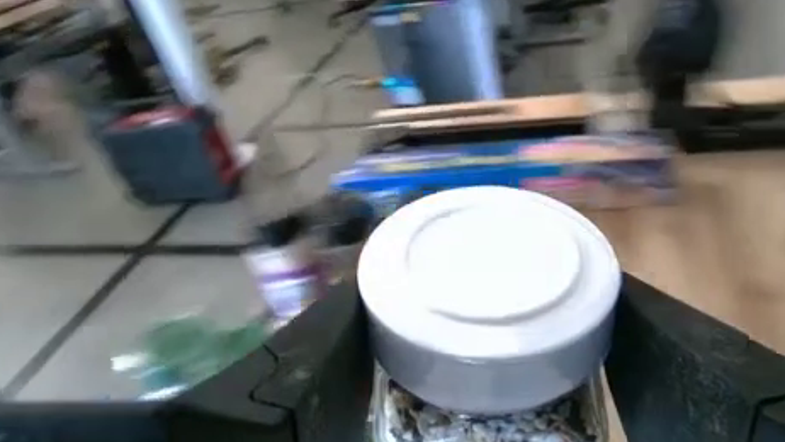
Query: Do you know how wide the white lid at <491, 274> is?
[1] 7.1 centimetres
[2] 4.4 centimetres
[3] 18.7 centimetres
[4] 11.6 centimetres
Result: [2] 4.4 centimetres
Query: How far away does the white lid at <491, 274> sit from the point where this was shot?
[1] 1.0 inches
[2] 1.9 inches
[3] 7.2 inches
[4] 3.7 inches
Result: [4] 3.7 inches
